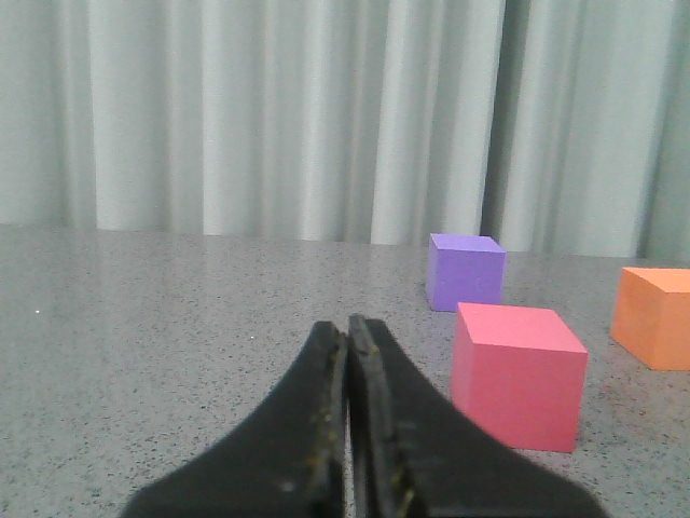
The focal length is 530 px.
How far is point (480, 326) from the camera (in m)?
0.31
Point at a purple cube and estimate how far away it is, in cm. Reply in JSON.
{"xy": [466, 264], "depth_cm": 47.8}
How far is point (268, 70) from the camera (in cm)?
70.5
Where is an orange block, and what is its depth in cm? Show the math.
Pixel: (650, 324)
Endpoints: (650, 268), (650, 366)
Span in the image = 366 - 268 = 98 px
Physical span ~ 7.8 cm
Distance = focal length * physical span / span in the image = 530 * 7.8 / 98 = 42.2 cm
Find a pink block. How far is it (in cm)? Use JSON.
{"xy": [519, 358], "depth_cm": 28.4}
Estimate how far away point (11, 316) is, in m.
0.43
